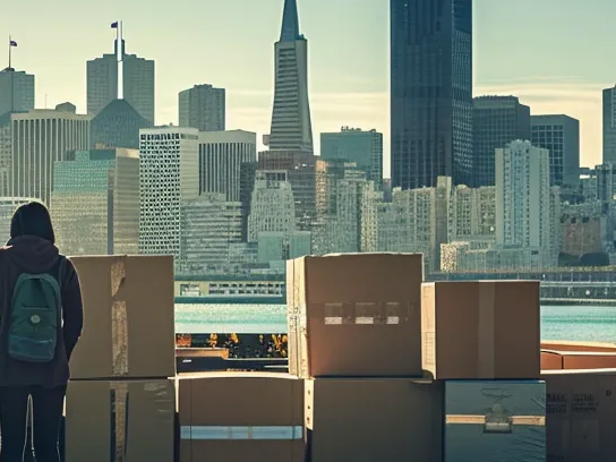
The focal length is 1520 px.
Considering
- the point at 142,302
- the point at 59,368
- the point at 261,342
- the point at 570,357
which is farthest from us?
the point at 261,342

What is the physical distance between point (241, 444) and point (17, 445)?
2.29 m

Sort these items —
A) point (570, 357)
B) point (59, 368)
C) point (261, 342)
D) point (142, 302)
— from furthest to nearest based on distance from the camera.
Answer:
point (261, 342) → point (570, 357) → point (142, 302) → point (59, 368)

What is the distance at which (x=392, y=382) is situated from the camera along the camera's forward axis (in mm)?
9217

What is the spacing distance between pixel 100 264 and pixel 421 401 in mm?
2076

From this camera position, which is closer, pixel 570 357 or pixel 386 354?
pixel 386 354

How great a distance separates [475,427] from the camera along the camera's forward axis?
9112 millimetres

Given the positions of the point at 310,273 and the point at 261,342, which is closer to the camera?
the point at 310,273

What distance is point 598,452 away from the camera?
387 inches

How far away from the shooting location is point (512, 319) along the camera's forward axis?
30.1 ft

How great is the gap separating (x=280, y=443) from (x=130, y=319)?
1.17m

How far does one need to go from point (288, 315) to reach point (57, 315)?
10.0ft

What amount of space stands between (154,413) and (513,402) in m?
2.09

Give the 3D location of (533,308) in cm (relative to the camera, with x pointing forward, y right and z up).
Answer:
(919, 129, -45)

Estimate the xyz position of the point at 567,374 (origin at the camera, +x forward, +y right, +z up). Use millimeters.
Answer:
(9909, 1592, -896)

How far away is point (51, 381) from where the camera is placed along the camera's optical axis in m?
6.99

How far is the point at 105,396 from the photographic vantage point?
28.7 ft

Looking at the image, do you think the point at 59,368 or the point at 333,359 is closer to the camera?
the point at 59,368

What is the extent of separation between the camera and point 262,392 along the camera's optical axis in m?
9.18

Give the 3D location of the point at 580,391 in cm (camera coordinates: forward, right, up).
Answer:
(986, 166, -100)

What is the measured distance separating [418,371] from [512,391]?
548mm

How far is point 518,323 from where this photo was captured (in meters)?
9.17

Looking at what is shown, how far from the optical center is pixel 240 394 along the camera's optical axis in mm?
9141
